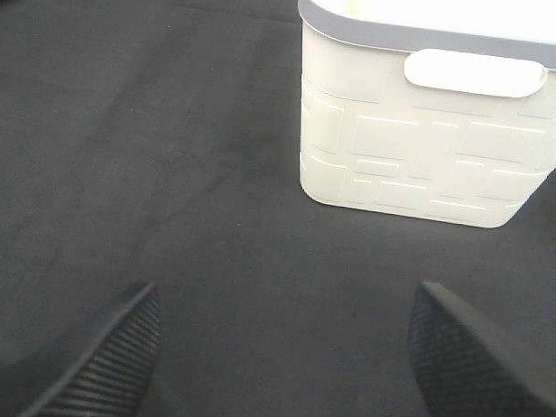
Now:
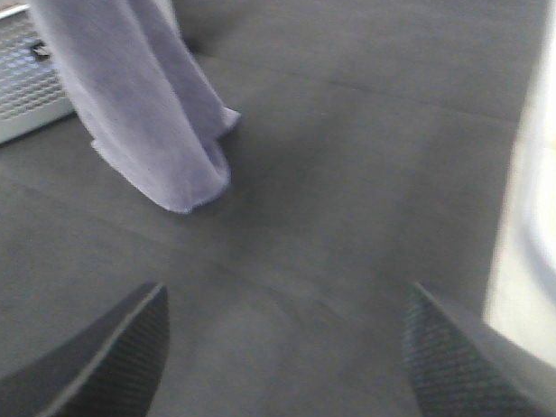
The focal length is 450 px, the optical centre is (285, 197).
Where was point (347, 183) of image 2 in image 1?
[201, 76]
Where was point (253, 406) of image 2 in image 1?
[147, 222]
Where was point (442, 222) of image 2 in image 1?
[276, 93]
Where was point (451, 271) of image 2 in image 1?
[285, 120]
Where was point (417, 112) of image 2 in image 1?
[249, 26]
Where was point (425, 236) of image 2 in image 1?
[265, 102]
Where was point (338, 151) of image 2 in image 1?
[189, 55]
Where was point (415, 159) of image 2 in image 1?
[252, 56]
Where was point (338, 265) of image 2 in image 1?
[202, 129]
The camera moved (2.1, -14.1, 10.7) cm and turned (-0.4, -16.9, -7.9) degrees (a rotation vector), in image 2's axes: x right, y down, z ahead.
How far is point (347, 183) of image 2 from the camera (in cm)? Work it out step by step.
Same point in image 1: (201, 76)
Lens distortion: small
With the camera's turn undone = (201, 76) rotated by (0.4, 16.9, 7.9) degrees = (352, 72)
Parallax in y = 72 - 183 = -111 px
Pixels from centre = 72 - 197 = -125 px
Depth = (focal length · move down - pixels from centre · move ahead) / parallax = (450 · (-14.1) - (-125) · 10.7) / (-111) = (-6345 - (-1337.5)) / (-111) = -5007.5 / (-111) = 45.1 cm
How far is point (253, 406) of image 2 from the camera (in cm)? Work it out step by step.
Same point in image 1: (147, 222)
Lens distortion: small
With the camera's turn undone = (147, 222) rotated by (0.4, 16.9, 7.9) degrees = (282, 208)
Parallax in y = 208 - 406 = -198 px
Pixels from centre = 208 - 197 = 11 px
Depth = (focal length · move down - pixels from centre · move ahead) / parallax = (450 · (-14.1) - 11 · 10.7) / (-198) = (-6345 - 117.7) / (-198) = -6462.7 / (-198) = 32.6 cm
